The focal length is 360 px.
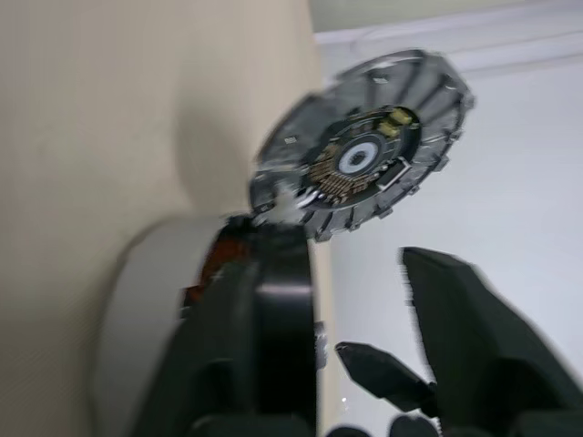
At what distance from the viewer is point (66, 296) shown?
8.0 cm

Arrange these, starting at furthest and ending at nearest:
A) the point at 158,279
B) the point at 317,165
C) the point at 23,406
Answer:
the point at 317,165
the point at 158,279
the point at 23,406

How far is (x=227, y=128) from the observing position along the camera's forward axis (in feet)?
0.599

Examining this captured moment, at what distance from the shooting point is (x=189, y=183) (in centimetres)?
14.1

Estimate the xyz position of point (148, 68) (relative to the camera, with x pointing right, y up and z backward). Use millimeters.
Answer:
(-46, 49, -115)

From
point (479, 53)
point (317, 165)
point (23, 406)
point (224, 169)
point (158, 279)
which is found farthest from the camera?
point (479, 53)

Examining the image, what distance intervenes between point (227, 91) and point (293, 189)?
7.9 cm

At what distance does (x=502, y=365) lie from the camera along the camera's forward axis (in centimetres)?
6.7

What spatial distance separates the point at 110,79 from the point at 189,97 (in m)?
0.048

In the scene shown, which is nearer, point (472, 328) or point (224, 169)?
point (472, 328)

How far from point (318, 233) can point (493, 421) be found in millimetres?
101

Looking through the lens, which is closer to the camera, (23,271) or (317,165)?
(23,271)

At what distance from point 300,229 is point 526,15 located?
3.399 ft

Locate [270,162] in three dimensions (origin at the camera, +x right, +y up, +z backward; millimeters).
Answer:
(-7, 20, -121)

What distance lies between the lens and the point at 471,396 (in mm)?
75

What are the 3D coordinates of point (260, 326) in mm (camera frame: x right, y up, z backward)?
(-7, -25, -86)

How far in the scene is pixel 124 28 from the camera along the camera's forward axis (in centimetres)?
10.4

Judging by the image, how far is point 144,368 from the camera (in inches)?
3.45

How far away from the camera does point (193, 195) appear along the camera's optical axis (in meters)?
0.145

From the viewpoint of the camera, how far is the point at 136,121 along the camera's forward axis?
0.355 feet

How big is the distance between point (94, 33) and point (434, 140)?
0.388 ft

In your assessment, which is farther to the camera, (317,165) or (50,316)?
(317,165)
